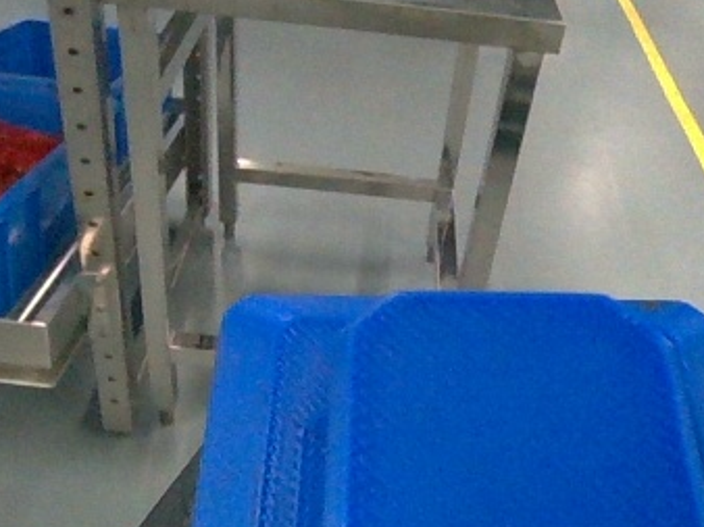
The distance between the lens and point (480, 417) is 6.8 cm.
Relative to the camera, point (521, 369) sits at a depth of 7.1 cm.
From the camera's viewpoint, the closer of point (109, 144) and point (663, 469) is point (663, 469).
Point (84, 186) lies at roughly 109.4 cm from the camera.
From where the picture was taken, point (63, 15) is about 95.4 cm away.
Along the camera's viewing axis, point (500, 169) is 107.8 cm out.
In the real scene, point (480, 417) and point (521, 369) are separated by 0.6 cm, point to point.
